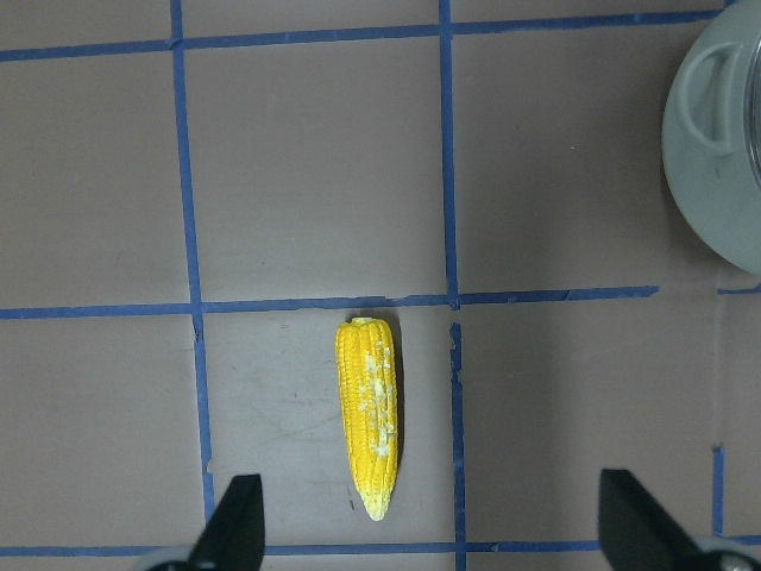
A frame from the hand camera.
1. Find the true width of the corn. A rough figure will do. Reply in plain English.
My estimate is 5 cm.
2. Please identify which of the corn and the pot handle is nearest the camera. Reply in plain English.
The pot handle is closer to the camera.
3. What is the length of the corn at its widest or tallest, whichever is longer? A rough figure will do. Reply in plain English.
That's around 18 cm.
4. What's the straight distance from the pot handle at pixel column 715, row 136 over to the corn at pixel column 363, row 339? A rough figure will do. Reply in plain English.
Best guess: 30 cm.
